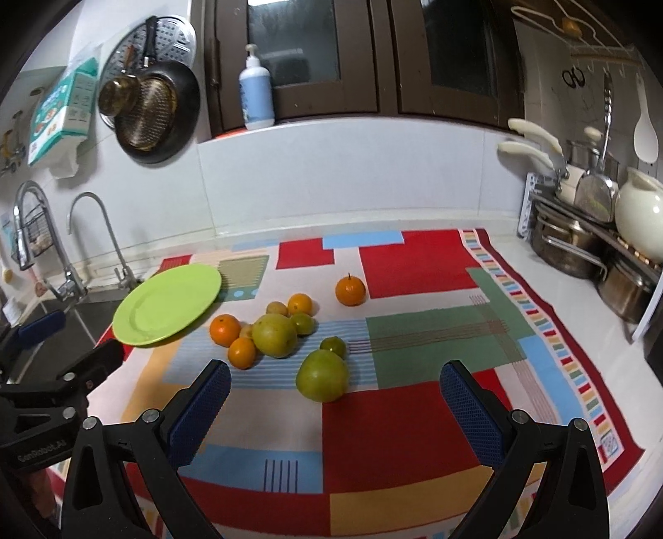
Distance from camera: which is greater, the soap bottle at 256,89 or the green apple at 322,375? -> The soap bottle is deeper.
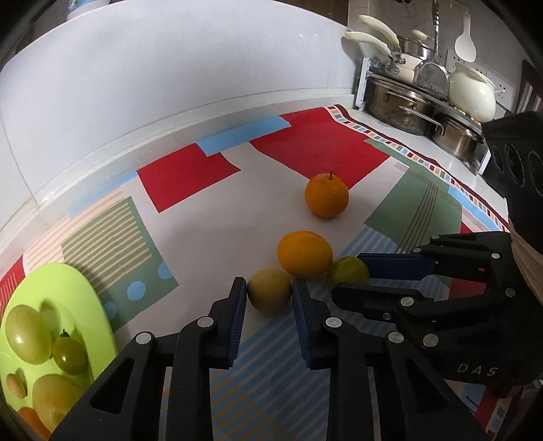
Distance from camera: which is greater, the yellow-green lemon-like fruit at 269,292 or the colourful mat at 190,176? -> The colourful mat is deeper.
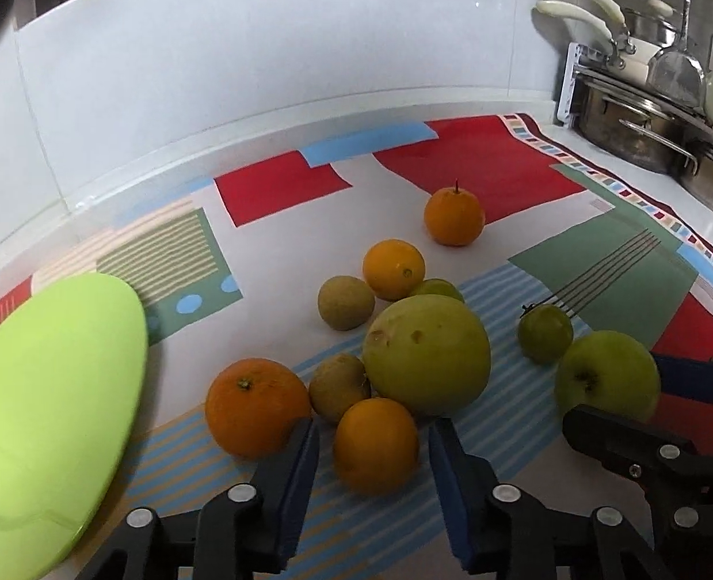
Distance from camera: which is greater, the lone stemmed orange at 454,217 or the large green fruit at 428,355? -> The lone stemmed orange is deeper.
